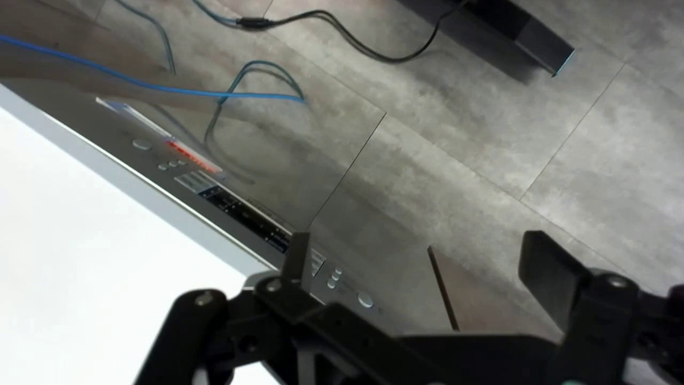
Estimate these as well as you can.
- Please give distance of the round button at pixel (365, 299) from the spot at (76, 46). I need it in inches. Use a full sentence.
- Measured in 3D, the distance from the round button at pixel (365, 299) to the spot at (76, 46) is 31.4 inches.
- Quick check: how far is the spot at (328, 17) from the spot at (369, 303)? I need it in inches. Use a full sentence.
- A string stretched from the spot at (328, 17) to the spot at (369, 303) would measure 37.2 inches.
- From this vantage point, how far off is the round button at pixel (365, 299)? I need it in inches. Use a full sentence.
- Measured from the camera, the round button at pixel (365, 299) is 17.0 inches away.
